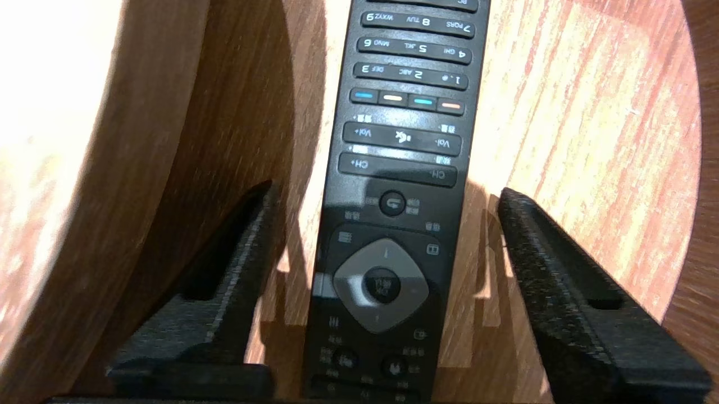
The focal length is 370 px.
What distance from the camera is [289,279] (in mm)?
139

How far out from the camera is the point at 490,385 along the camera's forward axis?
0.468 ft

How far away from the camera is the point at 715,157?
0.136m

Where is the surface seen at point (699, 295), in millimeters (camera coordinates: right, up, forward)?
(125, -33, 132)

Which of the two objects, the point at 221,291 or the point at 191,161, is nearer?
the point at 221,291

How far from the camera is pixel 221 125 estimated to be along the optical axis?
0.140 m

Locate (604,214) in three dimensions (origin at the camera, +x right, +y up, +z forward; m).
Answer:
(0.098, -0.004, 0.143)

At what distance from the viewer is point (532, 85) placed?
0.144 meters

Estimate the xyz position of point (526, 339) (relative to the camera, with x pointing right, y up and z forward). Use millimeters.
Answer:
(66, -53, 143)

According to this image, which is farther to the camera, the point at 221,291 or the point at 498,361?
the point at 498,361

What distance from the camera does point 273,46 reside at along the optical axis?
14.0 centimetres

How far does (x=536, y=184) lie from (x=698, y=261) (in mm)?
66

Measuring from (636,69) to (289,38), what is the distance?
0.450ft

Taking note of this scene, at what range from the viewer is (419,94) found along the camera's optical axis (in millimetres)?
87

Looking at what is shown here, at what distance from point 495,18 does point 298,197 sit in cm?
10.3

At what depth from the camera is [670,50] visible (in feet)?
0.462

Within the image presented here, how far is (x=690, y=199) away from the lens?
0.141m

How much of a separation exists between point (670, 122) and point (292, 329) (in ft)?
0.552

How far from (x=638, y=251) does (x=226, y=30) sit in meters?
0.184

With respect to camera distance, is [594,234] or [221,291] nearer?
[221,291]
